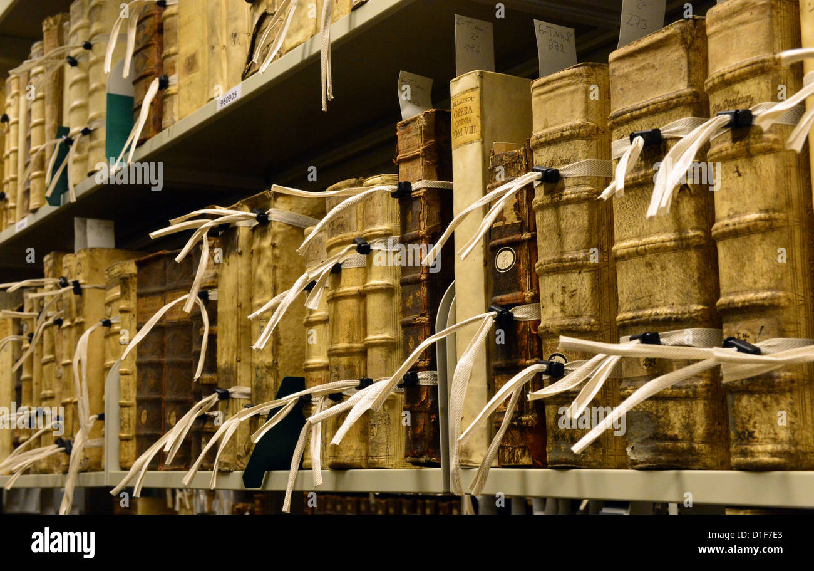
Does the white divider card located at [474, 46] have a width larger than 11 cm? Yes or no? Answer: No.
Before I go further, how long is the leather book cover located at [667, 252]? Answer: 35 cm.
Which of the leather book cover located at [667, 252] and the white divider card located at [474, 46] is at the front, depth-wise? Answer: The leather book cover.
